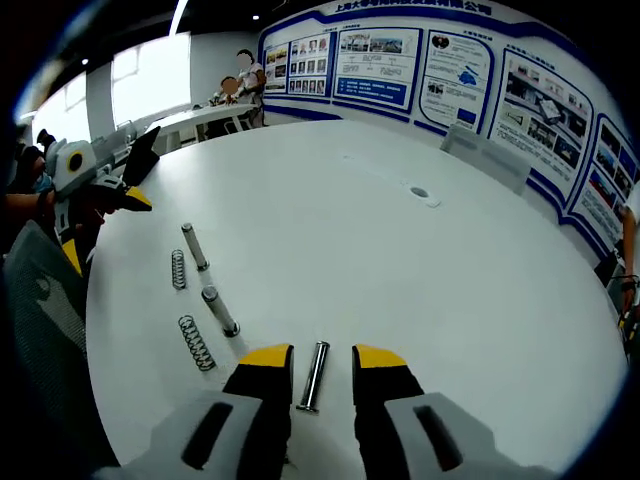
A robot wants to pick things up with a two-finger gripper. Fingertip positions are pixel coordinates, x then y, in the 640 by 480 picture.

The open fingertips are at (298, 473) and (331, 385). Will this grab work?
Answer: No

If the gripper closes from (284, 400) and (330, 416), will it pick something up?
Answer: Yes

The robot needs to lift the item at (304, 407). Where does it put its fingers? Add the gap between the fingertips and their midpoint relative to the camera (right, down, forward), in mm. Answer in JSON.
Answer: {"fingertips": [[297, 421], [333, 335]], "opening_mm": 79, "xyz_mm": [-6, 100, 139]}

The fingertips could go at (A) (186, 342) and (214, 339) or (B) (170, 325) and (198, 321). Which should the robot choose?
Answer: B

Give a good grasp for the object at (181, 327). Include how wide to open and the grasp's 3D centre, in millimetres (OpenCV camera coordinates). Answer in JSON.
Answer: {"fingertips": [[171, 326], [196, 324]], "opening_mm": 29, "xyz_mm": [-129, 73, 153]}

